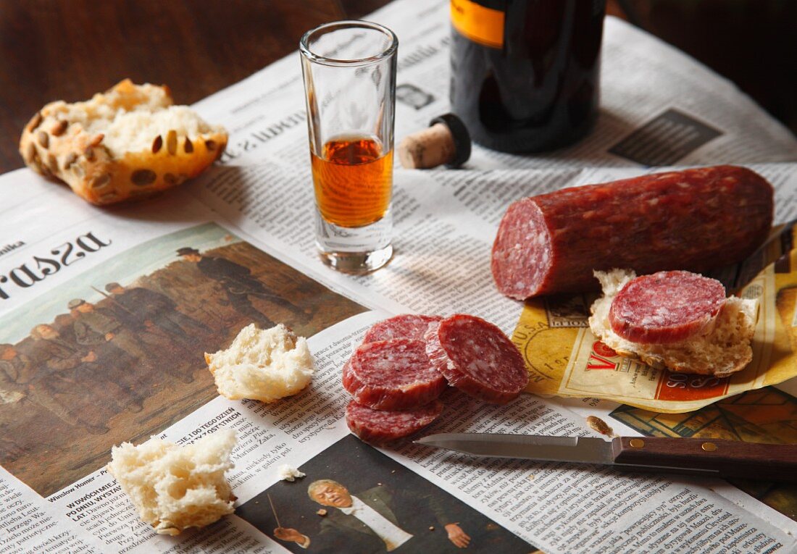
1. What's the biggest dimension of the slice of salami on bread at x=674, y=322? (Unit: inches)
Around 2.5 in.
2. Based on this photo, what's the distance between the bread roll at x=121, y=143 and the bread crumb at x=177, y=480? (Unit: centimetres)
Around 20.7 cm.
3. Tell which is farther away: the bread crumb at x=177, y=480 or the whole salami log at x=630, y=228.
The whole salami log.
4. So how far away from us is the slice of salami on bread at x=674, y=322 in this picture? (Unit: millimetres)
Around 510 mm.
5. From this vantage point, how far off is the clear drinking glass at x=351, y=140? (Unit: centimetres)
Around 55.7 cm.
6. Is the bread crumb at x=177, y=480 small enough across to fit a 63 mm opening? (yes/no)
Yes.
